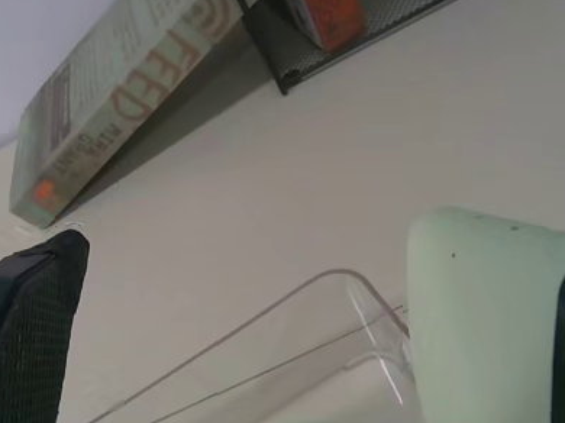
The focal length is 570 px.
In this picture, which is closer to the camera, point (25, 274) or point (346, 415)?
point (25, 274)

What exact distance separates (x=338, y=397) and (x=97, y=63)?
1.169ft

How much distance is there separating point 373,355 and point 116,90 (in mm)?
276

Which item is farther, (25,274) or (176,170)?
(176,170)

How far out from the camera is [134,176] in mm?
461

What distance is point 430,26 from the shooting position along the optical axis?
16.82 inches

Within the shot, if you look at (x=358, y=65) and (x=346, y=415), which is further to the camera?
(x=358, y=65)

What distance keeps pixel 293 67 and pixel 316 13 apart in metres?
0.053

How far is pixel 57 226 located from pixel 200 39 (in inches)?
7.58

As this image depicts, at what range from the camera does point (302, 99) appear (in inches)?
17.14

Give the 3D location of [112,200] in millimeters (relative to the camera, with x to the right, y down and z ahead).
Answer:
(-137, -9, 448)

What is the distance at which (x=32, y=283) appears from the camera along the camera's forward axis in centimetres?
7.4

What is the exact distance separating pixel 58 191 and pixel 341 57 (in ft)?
0.817

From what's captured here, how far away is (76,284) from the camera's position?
0.095m

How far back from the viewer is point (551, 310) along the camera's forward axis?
3.04 inches

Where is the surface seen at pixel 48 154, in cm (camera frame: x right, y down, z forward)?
(-19.0, -4.6, 44.4)

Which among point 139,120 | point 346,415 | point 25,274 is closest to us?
point 25,274

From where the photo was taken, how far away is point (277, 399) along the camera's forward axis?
0.263 metres

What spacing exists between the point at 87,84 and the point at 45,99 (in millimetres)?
99

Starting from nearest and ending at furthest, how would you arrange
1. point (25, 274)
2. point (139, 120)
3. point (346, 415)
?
1. point (25, 274)
2. point (346, 415)
3. point (139, 120)

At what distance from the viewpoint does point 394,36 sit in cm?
44.0

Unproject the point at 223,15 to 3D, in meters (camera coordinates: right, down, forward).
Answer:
(-0.042, -0.142, 0.407)

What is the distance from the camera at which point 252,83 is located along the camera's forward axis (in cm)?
48.2
